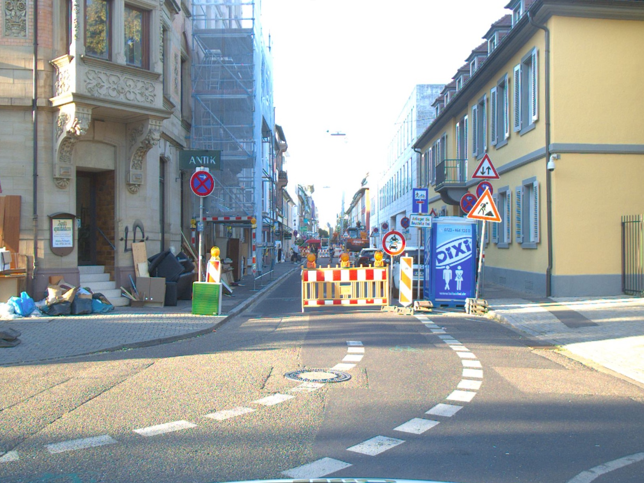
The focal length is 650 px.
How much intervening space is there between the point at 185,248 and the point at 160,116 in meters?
6.22

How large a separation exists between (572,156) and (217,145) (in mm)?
11283

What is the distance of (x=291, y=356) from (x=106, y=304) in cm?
700

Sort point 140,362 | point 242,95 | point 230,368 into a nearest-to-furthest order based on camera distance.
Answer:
point 230,368 → point 140,362 → point 242,95

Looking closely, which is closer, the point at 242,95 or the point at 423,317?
the point at 423,317

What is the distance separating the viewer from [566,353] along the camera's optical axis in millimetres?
10152

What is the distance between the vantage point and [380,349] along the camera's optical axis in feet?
31.8

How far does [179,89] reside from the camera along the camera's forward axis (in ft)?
67.4

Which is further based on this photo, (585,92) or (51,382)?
(585,92)

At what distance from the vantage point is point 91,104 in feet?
47.4

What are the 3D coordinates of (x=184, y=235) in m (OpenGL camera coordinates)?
(-4.52, 0.19, -21.33)

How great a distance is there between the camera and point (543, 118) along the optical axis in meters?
19.2

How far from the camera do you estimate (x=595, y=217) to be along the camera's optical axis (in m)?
18.6

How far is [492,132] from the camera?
24868mm

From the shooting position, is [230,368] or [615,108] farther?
[615,108]

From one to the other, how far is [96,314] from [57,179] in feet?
10.7

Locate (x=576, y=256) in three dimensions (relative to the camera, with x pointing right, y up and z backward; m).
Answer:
(7.18, -0.41, -18.49)

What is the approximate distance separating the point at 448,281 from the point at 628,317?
459 centimetres

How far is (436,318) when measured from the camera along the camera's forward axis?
1432 cm

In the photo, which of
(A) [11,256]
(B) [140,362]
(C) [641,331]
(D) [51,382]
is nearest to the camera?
(D) [51,382]

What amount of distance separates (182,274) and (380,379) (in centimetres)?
1028

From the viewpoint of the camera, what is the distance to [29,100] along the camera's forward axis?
14.6 metres

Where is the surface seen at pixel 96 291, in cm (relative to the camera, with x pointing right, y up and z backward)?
(-530, -112, -1517)
